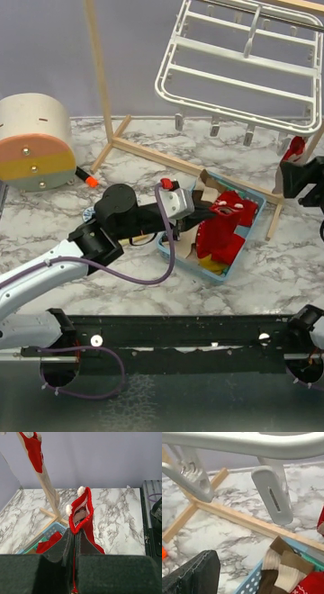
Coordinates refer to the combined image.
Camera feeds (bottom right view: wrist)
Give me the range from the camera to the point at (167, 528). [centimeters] 83.9 centimeters
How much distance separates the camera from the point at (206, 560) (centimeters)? 13.0 centimeters
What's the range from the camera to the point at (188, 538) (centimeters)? 78.4 centimeters
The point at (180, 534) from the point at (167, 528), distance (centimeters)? 5.3 centimeters
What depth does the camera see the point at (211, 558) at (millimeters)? 135 millimeters
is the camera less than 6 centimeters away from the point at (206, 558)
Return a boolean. False
